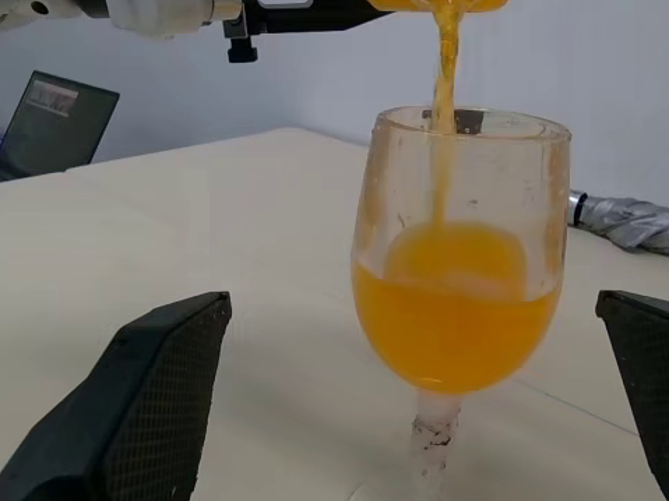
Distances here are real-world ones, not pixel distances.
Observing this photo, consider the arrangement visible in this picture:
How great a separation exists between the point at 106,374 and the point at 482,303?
0.116m

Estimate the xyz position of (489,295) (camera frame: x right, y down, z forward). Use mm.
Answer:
(46, 13, 160)

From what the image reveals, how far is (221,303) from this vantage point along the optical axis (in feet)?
0.329

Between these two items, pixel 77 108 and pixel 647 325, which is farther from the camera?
pixel 77 108

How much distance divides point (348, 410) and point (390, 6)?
0.679ft

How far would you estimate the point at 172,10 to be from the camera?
0.186m

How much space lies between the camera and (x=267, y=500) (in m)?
0.249

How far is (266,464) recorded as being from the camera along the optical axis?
26.9 cm

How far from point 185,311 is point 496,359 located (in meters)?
0.115

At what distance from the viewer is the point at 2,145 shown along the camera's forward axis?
3.600 feet

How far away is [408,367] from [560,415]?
0.167m

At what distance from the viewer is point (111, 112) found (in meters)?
0.976

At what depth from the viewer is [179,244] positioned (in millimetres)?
501

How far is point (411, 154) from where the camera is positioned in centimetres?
15.7

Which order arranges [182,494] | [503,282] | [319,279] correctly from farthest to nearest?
[319,279] > [503,282] > [182,494]

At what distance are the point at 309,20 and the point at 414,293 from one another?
0.156m

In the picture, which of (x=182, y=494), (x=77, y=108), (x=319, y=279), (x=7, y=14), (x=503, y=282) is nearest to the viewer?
(x=182, y=494)

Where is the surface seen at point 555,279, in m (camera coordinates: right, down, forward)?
(0.078, 0.010, 0.189)

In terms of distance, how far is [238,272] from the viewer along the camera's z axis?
0.455 meters

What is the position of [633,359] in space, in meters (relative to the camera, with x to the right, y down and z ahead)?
(0.051, 0.018, 0.090)

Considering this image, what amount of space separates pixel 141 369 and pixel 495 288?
0.115 metres

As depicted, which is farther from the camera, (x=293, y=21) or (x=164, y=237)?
(x=164, y=237)

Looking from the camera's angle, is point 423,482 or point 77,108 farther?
point 77,108
